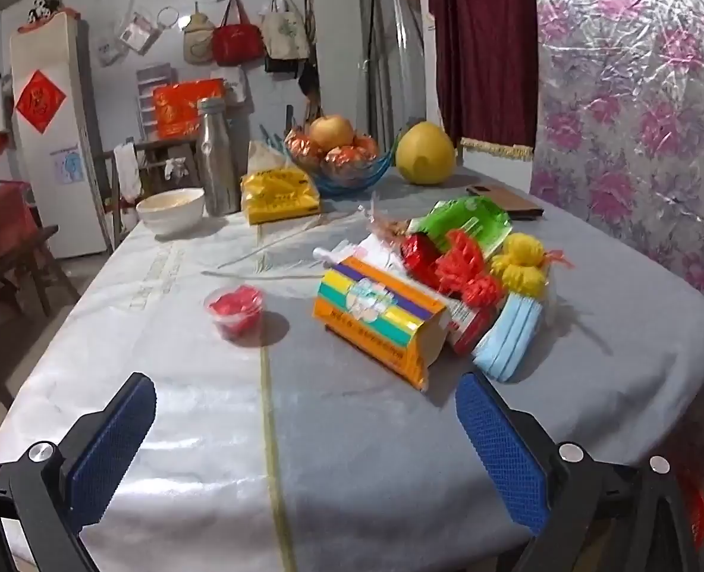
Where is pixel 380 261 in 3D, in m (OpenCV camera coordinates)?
(0.033, -0.027, 0.417)

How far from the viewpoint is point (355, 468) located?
201 mm

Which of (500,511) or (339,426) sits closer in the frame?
(500,511)

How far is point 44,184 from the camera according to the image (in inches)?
70.42

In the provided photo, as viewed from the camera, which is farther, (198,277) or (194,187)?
(194,187)

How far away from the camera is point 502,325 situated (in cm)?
26.9

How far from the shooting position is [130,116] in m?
2.01

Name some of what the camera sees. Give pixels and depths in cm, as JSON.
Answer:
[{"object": "yellow packet", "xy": [279, 194], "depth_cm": 57.7}, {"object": "green packet", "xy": [473, 224], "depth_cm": 33.0}, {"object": "steel bottle", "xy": [217, 159], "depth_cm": 57.7}, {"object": "white bowl", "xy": [170, 209], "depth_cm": 49.4}, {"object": "small red cup", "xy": [238, 310], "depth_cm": 30.2}, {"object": "fruit bowl", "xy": [342, 153], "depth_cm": 63.5}]

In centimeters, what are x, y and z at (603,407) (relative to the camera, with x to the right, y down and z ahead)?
(19.9, 9.4, 22.5)

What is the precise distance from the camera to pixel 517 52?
2.356ft

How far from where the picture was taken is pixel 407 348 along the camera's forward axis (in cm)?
24.3

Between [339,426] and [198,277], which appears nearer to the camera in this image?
[339,426]

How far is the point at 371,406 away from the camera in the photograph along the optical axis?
9.67 inches

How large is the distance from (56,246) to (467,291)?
9.347ft

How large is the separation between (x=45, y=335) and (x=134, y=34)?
2.04 meters

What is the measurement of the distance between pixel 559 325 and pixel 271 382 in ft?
0.88

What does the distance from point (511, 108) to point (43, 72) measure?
102.34 inches

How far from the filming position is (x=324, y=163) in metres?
0.63
